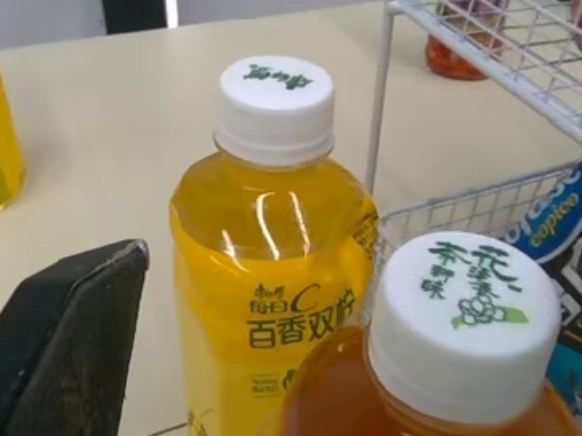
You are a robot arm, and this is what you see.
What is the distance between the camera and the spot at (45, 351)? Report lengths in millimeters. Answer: I'd estimate 66 millimeters.
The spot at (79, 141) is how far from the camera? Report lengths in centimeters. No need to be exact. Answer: 41 centimeters from the camera.
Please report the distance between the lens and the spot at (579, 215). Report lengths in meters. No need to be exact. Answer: Somewhere near 0.23 meters.
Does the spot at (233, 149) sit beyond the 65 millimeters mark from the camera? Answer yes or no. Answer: Yes
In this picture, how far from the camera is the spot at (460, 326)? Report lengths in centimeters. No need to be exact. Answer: Approximately 9 centimeters.
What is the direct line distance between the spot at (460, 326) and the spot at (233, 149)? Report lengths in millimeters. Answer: 80 millimeters or so.
